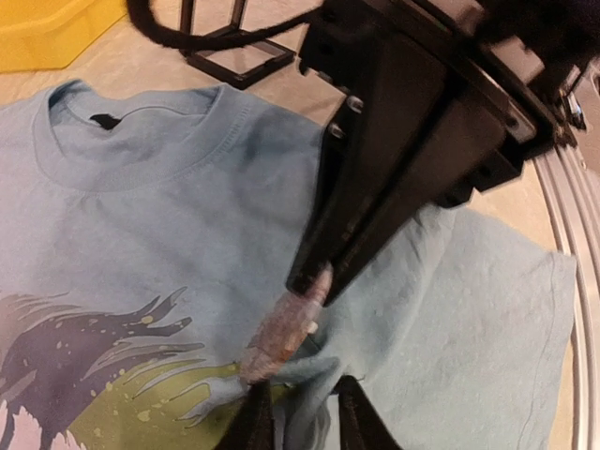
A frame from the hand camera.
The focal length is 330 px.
- Which image half, right or left, should the arm drop a lid in so it is on the other side from the part of the light blue T-shirt at (151, 230)?
= right
- If the image centre were the origin and the x-axis pointed left, would the yellow tray at (44, 33)'s x value be negative or positive?
= positive
